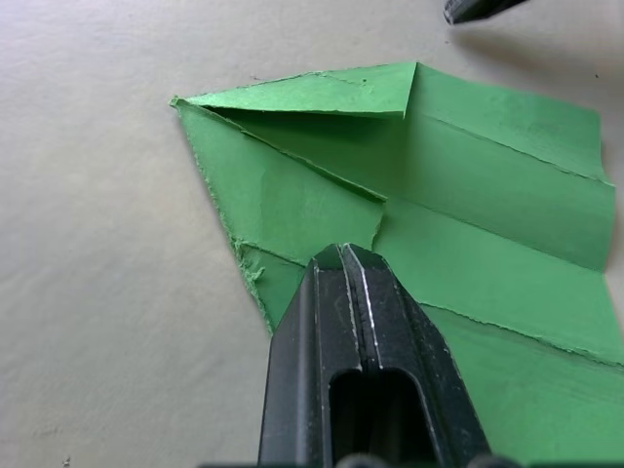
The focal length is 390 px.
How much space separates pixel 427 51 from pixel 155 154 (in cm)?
11.5

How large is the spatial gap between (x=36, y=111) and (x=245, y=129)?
59mm

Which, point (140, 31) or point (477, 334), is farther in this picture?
point (140, 31)

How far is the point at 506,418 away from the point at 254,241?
0.075 m

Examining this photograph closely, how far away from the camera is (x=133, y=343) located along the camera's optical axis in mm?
83

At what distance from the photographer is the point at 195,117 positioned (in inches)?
4.46

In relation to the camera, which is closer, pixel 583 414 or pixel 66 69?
pixel 583 414

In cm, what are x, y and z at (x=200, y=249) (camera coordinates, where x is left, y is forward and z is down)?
(2.8, 9.7, 0.4)

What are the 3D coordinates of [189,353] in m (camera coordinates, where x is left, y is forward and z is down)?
(0.027, 0.085, 0.027)

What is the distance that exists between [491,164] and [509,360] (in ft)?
0.209

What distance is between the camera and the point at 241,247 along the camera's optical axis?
97mm

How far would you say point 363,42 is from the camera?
15.1 centimetres

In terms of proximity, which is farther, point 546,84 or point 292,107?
point 546,84

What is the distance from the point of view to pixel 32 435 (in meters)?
0.073

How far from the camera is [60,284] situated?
87 millimetres

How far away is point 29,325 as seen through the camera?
0.268 feet

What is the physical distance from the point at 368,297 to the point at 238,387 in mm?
37

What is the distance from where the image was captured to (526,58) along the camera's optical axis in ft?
0.542

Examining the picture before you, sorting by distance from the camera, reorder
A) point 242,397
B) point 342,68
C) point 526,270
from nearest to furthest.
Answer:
point 242,397 → point 526,270 → point 342,68

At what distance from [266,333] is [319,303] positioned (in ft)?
0.089

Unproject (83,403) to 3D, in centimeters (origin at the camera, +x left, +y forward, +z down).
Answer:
(4.6, 7.7, 3.4)

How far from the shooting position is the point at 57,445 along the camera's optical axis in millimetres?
73

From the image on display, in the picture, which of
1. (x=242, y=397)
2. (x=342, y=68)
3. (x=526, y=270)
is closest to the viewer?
(x=242, y=397)
